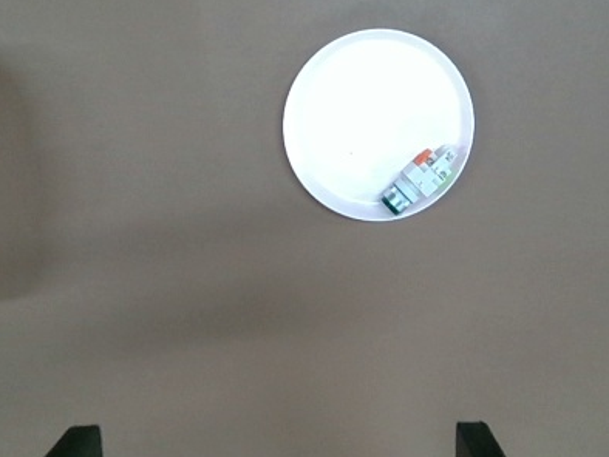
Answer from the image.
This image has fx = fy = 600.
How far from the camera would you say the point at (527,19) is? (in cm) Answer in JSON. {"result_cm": 56.4}
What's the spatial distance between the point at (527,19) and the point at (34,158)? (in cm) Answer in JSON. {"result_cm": 50.9}
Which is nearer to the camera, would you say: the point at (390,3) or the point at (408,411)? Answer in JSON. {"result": "point at (390,3)"}
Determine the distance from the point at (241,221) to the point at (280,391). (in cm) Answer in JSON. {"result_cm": 19.3}
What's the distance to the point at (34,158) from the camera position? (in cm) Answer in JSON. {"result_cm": 61.2}
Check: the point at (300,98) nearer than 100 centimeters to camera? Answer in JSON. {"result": true}
